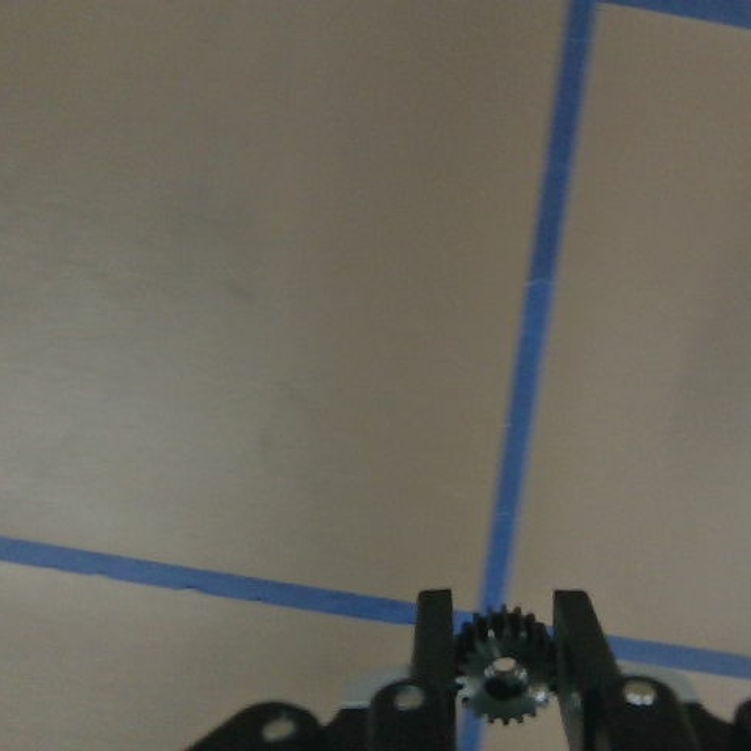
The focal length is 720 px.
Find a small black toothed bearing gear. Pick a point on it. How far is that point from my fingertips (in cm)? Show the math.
Where the fingertips would meet: at (504, 642), depth ≈ 16.0 cm
Small black toothed bearing gear: at (503, 648), depth ≈ 15.0 cm
Ahead = object depth − fingertip depth = 15.0 − 16.0 = -1.0 cm
Right of the fingertips ≈ -0.1 cm
Down from the fingertips ≈ -0.2 cm
Total distance = √(ahead² + right² + down²) = √((-1.0)² + (-0.1)² + (-0.2)²) = 1.0 cm
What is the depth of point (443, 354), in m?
0.268
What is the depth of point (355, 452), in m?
0.274
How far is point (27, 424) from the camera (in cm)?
27.2
